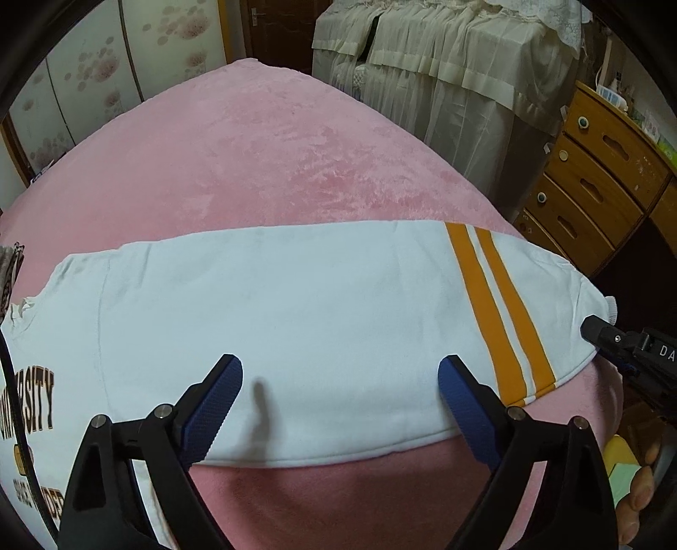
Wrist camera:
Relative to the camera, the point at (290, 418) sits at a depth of 12 cm.
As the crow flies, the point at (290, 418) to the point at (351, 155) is 25 cm.
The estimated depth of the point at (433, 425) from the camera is 12 cm.
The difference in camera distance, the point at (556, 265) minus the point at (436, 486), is 8 cm.
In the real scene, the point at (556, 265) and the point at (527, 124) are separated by 69 cm, point to point.
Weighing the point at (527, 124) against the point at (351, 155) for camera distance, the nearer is the point at (351, 155).
